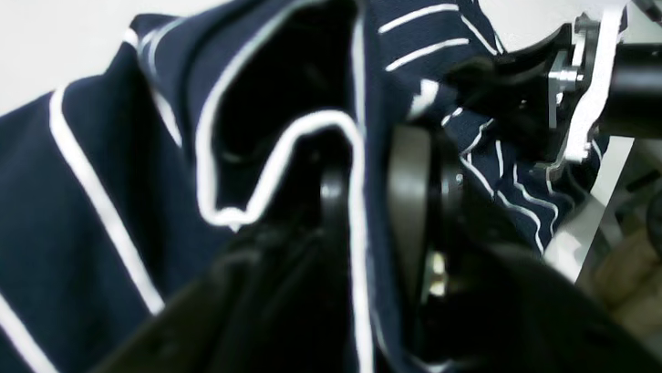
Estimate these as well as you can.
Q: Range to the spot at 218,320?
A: ~2.7 in
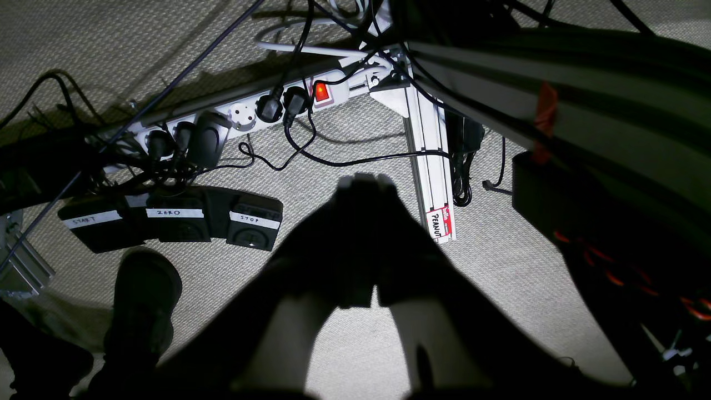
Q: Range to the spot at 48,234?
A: ~21.0 in
